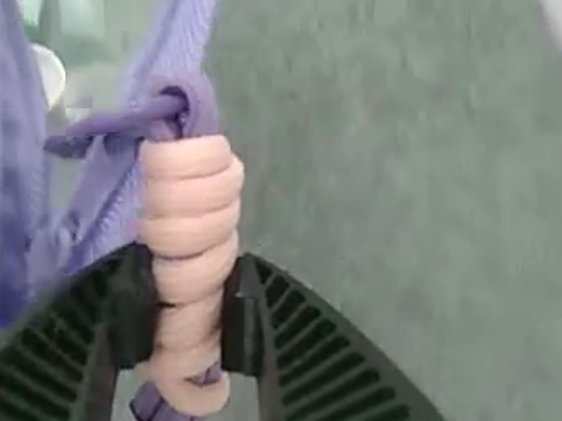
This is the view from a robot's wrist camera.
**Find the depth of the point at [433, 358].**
42.3 centimeters

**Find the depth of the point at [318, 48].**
40.0 centimeters

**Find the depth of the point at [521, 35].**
48.2 centimeters

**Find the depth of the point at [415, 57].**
43.4 centimeters

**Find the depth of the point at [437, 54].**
44.3 centimeters

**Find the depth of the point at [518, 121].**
47.3 centimeters

